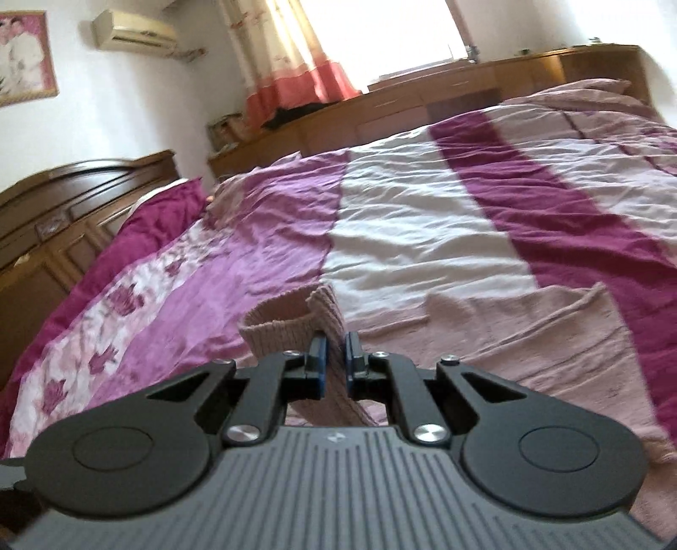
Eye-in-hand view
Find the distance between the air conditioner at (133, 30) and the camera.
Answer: 1.34 metres
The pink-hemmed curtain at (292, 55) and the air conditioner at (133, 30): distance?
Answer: 1.27 metres
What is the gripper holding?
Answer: A pinkish ribbed knit fabric
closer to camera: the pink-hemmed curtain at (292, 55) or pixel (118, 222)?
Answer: Pixel (118, 222)
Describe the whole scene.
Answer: The view is of a bedroom, with a black gripper in the foreground lifting part of a pinkish knit item laid on a bed. The bedding has purple, magenta and white stripes with a floral section, and a dark wooden headboard stands at the left. Behind are a bright window with a curtain, a long wooden unit, a wall-mounted air conditioner and a framed picture.
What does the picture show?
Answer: A black robotic gripper pinches a piece of pinkish knit fabric over a bed with striped and floral bedding.
